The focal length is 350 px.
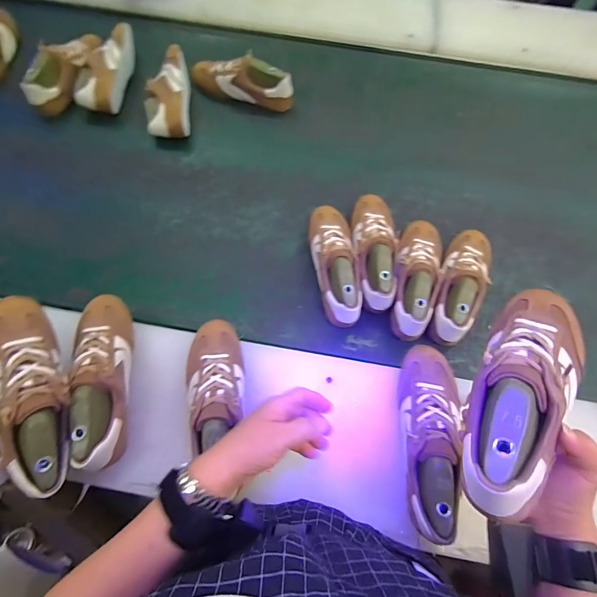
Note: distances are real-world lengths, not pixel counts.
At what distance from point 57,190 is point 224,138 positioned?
0.427m

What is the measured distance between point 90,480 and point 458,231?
0.788 m

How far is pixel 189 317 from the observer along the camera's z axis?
2.051 ft

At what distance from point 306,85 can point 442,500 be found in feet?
3.016

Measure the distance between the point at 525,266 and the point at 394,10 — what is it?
75.7 centimetres

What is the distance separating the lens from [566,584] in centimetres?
30.6

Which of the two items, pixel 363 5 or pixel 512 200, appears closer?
pixel 512 200

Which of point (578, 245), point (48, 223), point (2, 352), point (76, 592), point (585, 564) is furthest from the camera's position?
point (48, 223)

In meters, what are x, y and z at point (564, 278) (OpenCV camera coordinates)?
(0.535, -0.040, 0.703)

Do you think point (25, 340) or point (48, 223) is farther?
point (48, 223)

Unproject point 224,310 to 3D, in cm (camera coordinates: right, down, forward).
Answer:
(-13.8, 2.3, 65.2)

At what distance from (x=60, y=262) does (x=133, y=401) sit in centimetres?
37.8

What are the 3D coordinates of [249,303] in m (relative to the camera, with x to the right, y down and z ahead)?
(-0.092, 0.009, 0.664)

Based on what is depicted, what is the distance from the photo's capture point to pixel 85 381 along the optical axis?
473mm

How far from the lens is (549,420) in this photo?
308 mm

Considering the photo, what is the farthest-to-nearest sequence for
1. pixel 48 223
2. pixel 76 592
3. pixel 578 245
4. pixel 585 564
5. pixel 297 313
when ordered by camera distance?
pixel 48 223, pixel 578 245, pixel 297 313, pixel 585 564, pixel 76 592

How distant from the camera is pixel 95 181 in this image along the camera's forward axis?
870 millimetres

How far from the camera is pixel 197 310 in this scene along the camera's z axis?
0.636m

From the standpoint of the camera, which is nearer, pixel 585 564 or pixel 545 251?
pixel 585 564

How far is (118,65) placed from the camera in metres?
0.811

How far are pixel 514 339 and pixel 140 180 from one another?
81.9 cm

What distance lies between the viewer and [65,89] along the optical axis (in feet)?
2.645

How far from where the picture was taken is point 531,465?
0.296 meters
